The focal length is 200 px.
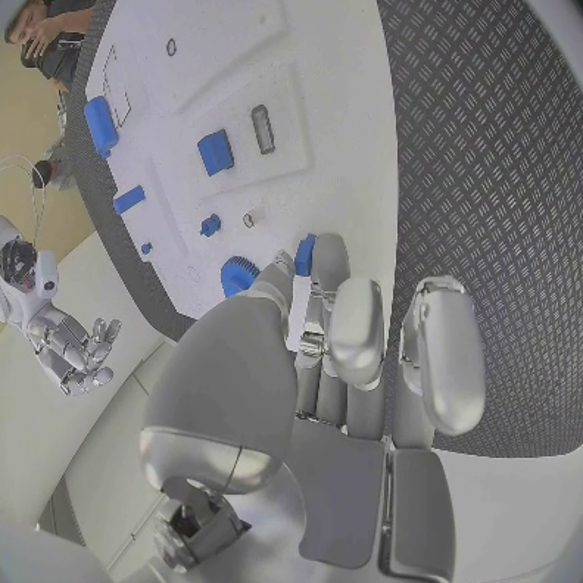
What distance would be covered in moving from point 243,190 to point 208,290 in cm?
14.5

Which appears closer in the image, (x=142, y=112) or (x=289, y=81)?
(x=289, y=81)

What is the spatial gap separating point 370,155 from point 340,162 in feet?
0.058

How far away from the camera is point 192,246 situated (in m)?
0.220

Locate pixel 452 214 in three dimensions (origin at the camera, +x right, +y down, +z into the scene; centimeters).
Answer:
(9.6, -3.8, 9.5)

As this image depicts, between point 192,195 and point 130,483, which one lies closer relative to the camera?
point 192,195

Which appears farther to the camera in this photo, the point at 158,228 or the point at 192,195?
the point at 158,228

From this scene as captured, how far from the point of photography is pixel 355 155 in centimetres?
10.2

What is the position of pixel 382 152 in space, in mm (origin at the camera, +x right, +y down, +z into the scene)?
(50, -62, 95)

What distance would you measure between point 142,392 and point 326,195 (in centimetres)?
159.9

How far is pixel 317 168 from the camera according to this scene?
11.6 centimetres

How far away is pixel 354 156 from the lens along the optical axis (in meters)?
0.103

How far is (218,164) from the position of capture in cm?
11.9

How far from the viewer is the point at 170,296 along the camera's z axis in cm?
33.6

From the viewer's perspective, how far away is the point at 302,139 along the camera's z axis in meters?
0.105

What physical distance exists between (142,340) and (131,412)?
1.414ft

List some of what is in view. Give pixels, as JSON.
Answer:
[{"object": "small blue peg", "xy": [306, 256]}]

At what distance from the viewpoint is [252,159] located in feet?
0.405
